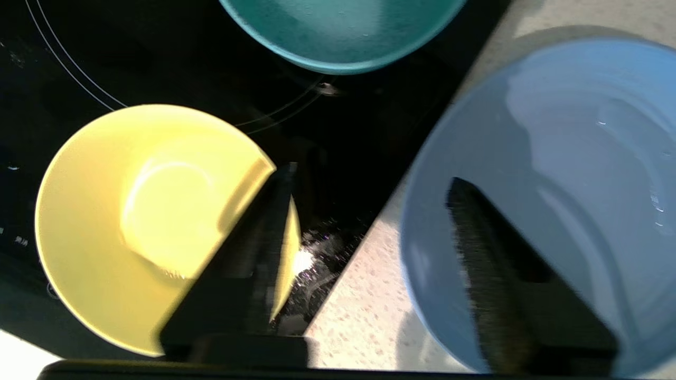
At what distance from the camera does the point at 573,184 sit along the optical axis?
0.659ft

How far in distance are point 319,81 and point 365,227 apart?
0.09 m

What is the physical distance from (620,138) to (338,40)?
17.1 cm

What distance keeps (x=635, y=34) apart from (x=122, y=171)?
28.6 centimetres

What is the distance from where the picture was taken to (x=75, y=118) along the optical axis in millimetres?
188

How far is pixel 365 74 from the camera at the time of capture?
18.7 cm

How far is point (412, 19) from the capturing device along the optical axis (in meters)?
0.17

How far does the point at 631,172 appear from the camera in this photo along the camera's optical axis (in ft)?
0.66

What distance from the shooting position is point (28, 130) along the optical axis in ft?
0.62

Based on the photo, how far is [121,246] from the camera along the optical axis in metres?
0.19

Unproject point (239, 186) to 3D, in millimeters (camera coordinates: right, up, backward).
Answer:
(-55, 5, -193)

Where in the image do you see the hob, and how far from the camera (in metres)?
[158,58], 0.183 metres

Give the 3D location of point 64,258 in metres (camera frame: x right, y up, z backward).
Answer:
(-0.133, -0.031, -0.165)

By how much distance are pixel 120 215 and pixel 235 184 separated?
0.217ft

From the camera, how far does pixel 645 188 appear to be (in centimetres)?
20.3
